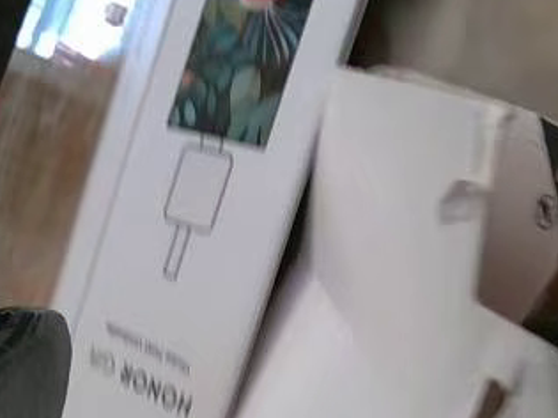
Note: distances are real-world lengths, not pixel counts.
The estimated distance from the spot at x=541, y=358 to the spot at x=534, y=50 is 3 inches.
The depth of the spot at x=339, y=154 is 5 inches.
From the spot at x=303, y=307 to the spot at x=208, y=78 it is 3 inches.
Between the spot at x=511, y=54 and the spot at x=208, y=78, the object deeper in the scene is the spot at x=208, y=78.
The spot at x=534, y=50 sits 5 inches from the camera.
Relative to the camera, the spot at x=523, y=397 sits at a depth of 3 inches.
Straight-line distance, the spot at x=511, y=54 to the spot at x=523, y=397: 3 inches.
